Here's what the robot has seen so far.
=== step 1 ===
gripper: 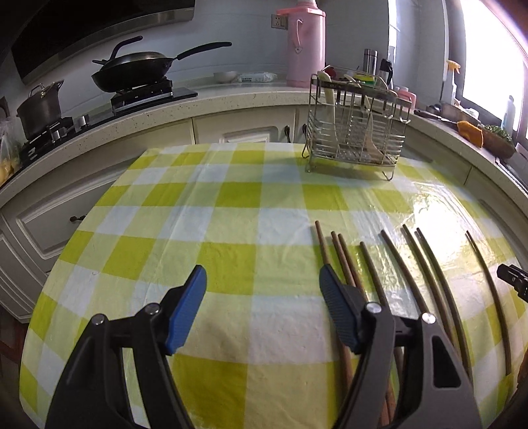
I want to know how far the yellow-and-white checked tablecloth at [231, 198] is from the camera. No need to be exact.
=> 262 millimetres.
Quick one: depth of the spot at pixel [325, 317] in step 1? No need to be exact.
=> 145 millimetres.
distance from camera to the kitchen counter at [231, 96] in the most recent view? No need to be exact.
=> 410 millimetres.
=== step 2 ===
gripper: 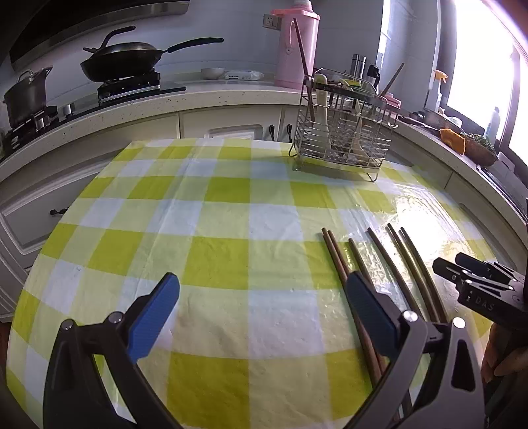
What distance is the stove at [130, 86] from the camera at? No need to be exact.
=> 432 millimetres.
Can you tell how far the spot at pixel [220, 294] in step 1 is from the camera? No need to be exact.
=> 162 millimetres.
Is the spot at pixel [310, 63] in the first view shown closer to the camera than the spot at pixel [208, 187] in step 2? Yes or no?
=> No.
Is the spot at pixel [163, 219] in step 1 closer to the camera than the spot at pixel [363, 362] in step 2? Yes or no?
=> No.
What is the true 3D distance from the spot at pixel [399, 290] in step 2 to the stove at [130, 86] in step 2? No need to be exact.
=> 780 millimetres.
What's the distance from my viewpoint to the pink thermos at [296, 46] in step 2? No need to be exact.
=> 479 millimetres.
